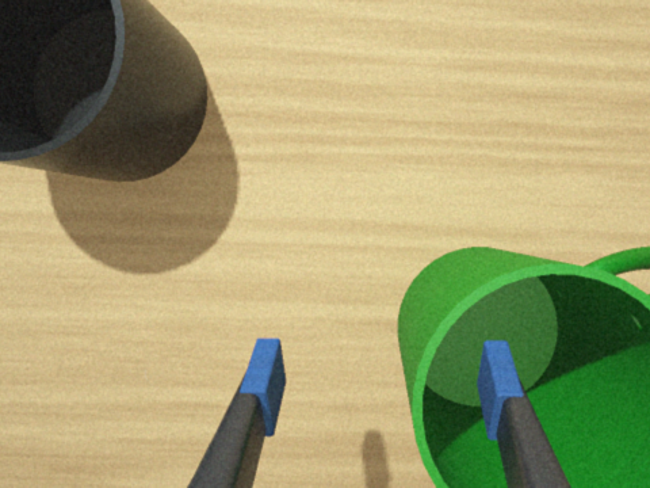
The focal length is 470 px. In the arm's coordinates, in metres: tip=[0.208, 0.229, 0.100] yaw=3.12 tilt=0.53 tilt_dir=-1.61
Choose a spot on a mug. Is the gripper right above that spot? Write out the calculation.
Mug: at (566, 361)
Where the gripper would land: (380, 305)
Offset right in the image: about 0.091 m
Offset up in the image: about -0.022 m
Image right, in the arm's axes = (cos(yaw), sin(yaw)) = (cos(3.12), sin(3.12)) = (-1.000, 0.022)
Image up, in the arm's axes = (-sin(yaw), cos(yaw)) = (-0.022, -1.000)
Move = offset right * image right + offset up * image up = 0.091 * (-1.000, 0.022) + (-0.022) * (-0.022, -1.000) = (-0.091, 0.024) m
New position = tip + move = (0.208, 0.229) + (-0.091, 0.024) = (0.117, 0.253) m
Length of the move = sqrt((-0.091)^2 + 0.024^2) = 0.094 m
Lined up (within 0.02 m)? 0.094 >= 0.02, so no
